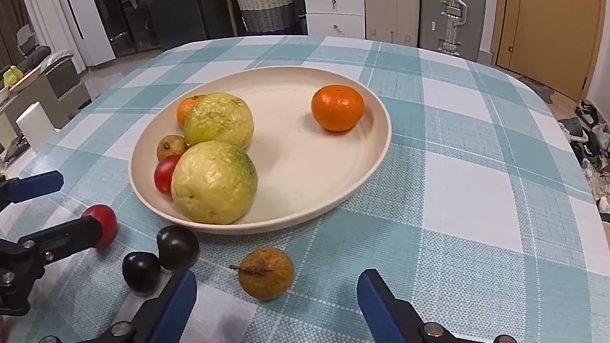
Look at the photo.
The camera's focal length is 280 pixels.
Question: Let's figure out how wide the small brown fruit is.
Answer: roughly 28 mm

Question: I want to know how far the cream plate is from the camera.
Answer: roughly 194 mm

